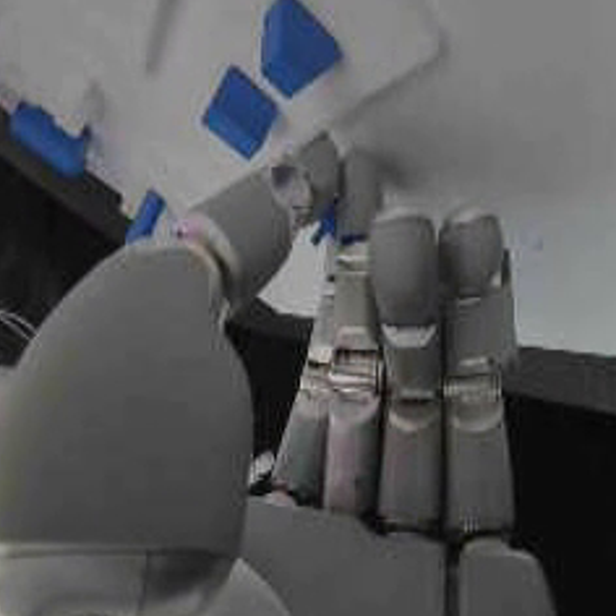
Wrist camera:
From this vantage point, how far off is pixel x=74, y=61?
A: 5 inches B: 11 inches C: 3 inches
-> A
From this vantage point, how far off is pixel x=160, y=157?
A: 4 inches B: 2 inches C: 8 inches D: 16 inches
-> C
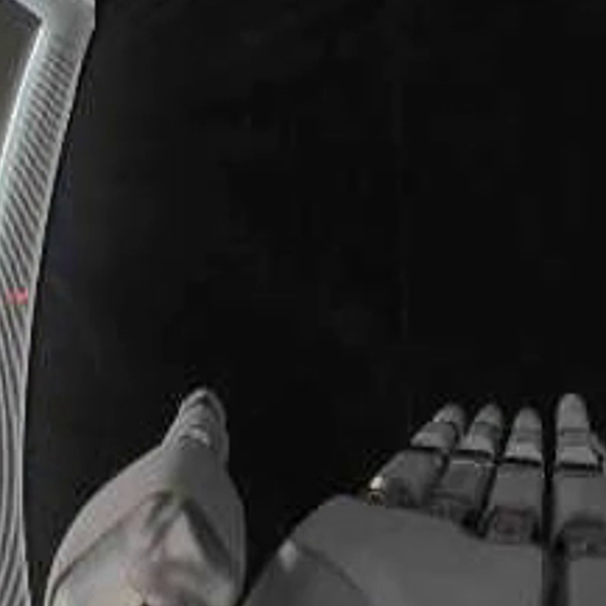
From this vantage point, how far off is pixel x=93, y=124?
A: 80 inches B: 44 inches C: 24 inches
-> B
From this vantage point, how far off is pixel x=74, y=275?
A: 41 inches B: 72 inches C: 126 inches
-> A
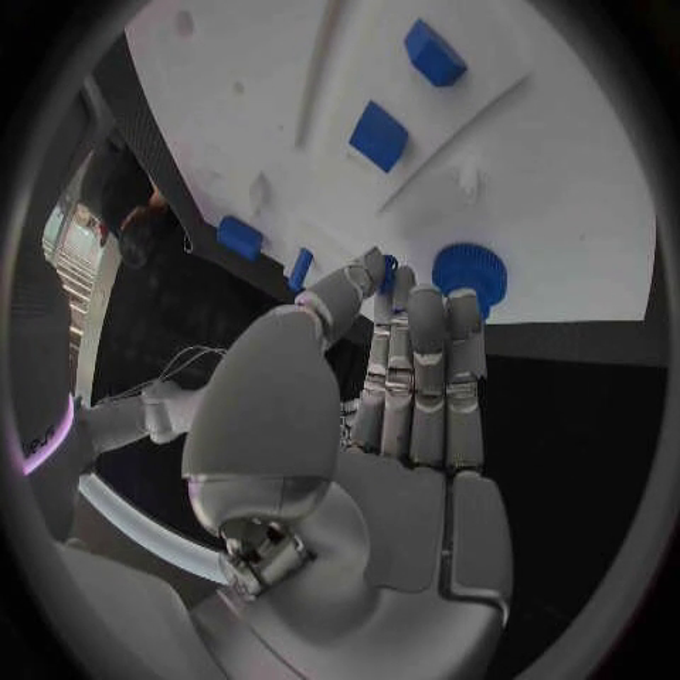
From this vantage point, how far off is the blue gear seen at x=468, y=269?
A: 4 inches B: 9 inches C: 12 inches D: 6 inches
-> A
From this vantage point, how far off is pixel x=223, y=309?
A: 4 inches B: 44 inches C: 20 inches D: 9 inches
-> B
